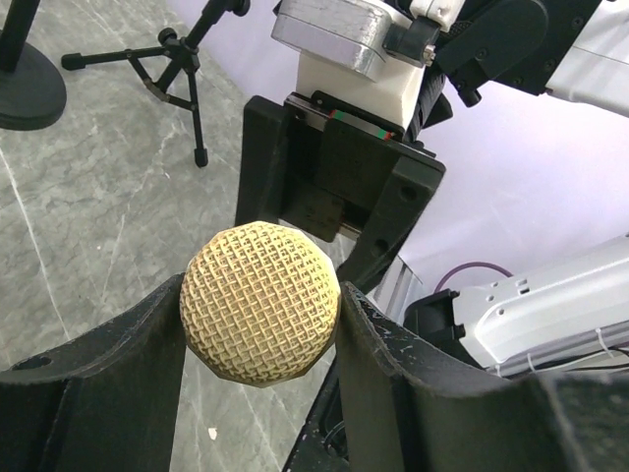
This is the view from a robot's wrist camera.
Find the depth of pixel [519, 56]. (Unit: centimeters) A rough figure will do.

23 cm.

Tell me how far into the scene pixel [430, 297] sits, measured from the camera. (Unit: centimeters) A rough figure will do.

45 cm.

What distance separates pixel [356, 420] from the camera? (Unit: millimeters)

115 mm.

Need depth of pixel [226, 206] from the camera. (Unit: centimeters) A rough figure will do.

50 cm.

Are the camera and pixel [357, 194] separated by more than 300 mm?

Nope.

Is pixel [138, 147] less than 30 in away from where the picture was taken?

Yep.

